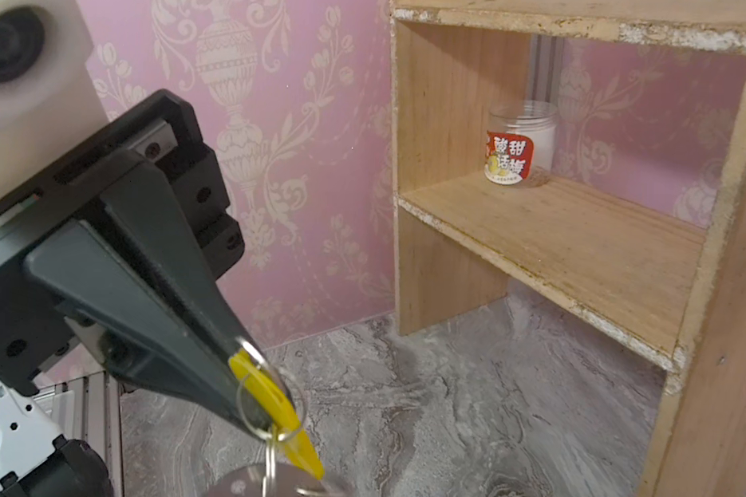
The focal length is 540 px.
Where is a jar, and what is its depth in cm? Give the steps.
Location: (522, 123)
Endpoints: (488, 141), (554, 145)
Apparent span = √((554 - 488)² + (145 - 141)²) = 66 px
Physical span ≈ 8.0 cm
Depth = focal length · physical span / apparent span = 540 · 8.0 / 66 = 65.5 cm
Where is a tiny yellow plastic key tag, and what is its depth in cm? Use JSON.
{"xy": [294, 442], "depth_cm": 13.7}
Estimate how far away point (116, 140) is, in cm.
18.1
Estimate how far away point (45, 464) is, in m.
0.47
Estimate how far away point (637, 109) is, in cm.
71.5
